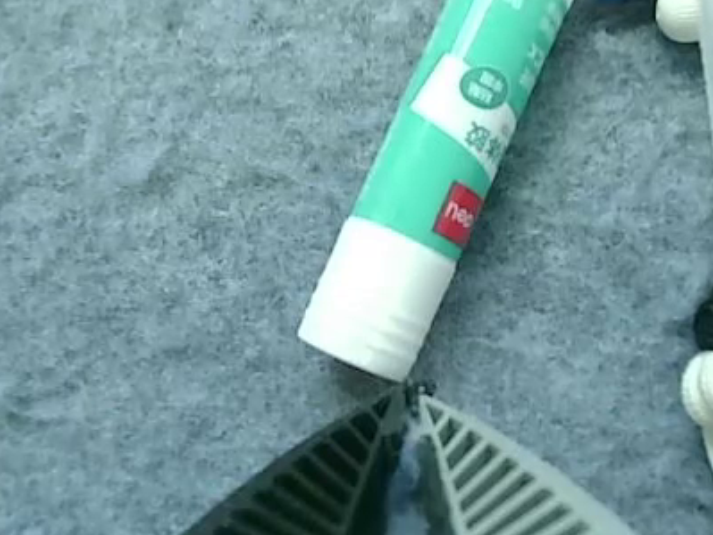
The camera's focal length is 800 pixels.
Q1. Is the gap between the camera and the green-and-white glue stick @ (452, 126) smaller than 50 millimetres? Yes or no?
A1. no

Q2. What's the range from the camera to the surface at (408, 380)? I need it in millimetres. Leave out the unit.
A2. 137

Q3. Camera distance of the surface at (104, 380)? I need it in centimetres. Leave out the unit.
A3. 15.3

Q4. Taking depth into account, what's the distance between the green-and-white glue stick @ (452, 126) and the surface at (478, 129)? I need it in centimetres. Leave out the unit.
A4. 0.4

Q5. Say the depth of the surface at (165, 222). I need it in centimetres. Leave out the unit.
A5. 15.5

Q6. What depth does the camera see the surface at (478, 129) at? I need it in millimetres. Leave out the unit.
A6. 124

